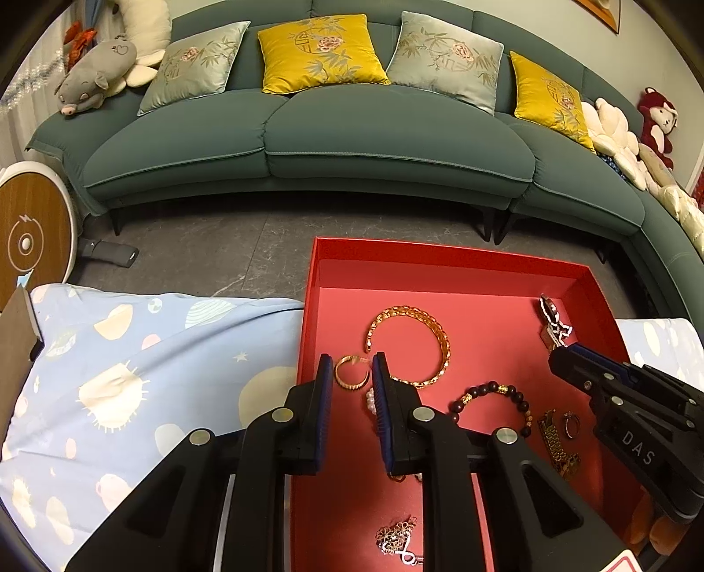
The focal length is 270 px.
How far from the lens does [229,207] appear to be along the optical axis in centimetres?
87.7

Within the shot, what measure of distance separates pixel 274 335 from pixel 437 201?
3.122 ft

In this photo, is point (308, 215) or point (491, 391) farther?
point (308, 215)

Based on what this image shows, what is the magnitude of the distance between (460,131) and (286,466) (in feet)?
2.338

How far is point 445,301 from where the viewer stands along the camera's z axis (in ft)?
0.655

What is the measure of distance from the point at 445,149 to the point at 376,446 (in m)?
0.612

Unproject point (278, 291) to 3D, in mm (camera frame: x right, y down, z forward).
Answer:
(-189, -10, 672)

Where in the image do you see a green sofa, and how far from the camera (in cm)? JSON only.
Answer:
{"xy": [352, 141], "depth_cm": 53.0}

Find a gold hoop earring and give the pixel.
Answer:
(352, 374)

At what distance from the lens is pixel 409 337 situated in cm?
18.0

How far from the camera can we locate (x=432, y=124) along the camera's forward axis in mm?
540

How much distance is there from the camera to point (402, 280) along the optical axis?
0.625 ft

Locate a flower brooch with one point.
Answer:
(396, 539)

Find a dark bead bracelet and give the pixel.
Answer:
(493,401)

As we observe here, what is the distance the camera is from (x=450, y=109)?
1.971 ft

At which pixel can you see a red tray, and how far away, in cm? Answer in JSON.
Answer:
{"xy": [440, 260], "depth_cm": 17.6}

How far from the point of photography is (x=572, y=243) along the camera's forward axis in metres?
0.919

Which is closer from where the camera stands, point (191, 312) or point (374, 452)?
point (374, 452)

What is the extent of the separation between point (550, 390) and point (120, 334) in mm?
333

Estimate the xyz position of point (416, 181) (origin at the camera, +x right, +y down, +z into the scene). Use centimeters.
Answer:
(15.1, -27.4, 60.0)

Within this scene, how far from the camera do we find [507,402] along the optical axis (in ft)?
0.505

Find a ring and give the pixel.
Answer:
(570, 425)

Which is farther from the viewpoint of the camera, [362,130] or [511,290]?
[362,130]
